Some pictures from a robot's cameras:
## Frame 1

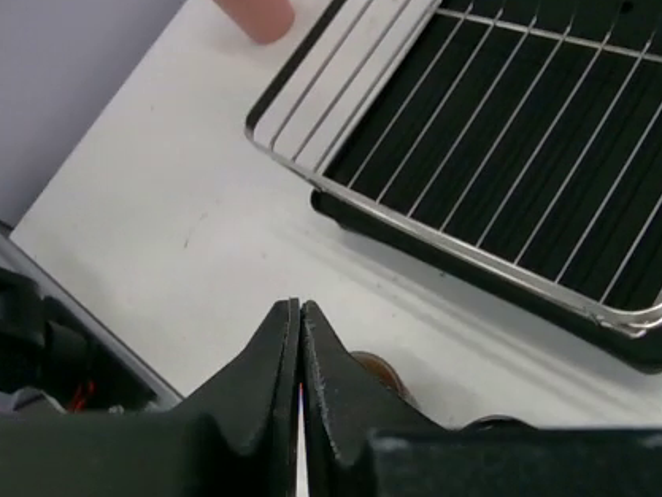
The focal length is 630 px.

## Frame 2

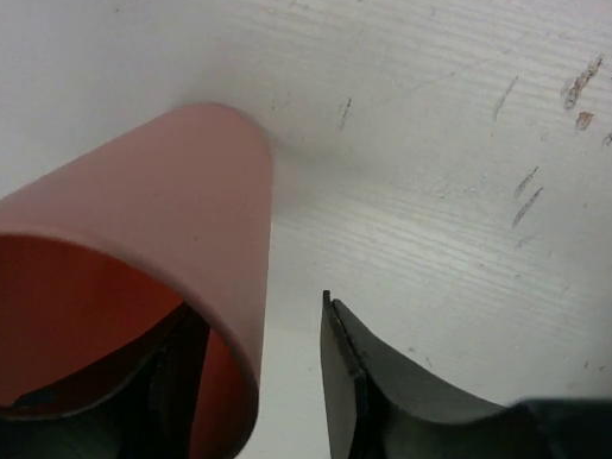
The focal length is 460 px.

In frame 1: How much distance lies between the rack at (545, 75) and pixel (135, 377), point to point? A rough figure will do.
That's roughly 18 inches.
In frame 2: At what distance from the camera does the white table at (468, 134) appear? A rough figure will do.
Depth: 8 inches.
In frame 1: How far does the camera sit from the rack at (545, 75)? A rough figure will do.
Its depth is about 20 inches.
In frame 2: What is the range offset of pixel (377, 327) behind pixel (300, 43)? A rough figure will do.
Roughly 2 inches farther from the camera.
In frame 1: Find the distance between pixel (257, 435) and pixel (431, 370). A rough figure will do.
It's about 16 inches.
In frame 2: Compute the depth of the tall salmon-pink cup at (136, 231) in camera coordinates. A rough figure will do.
Roughly 3 inches.
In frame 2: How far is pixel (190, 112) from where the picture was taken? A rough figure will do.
Depth: 7 inches.
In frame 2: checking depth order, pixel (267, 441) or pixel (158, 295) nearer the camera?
pixel (158, 295)
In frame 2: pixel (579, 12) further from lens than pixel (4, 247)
Yes
